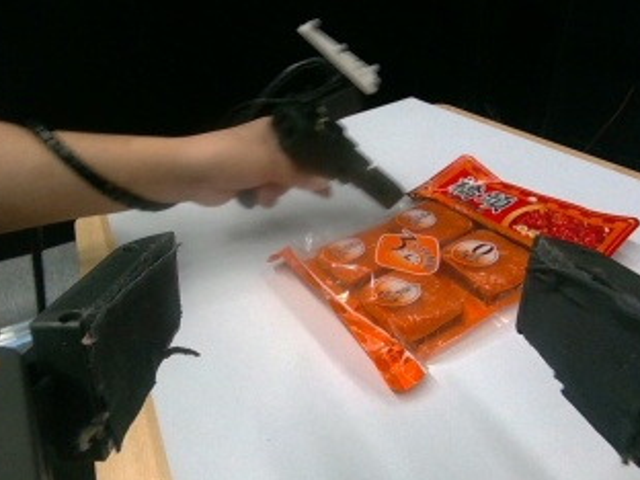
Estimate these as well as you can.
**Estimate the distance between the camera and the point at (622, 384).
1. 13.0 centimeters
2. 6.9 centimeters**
2.

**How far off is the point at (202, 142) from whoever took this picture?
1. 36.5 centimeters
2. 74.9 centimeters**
1.

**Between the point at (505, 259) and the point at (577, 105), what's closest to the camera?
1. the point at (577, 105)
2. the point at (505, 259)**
2.

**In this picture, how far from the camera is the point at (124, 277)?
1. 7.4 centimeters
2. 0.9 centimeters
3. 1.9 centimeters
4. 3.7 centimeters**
1.

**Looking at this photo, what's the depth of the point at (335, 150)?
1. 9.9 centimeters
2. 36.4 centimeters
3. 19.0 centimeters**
2.

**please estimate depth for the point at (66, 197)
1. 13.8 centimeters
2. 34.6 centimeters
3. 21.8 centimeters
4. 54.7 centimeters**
2.

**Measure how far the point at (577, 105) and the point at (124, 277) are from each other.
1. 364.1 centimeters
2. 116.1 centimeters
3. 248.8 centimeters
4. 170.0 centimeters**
4.

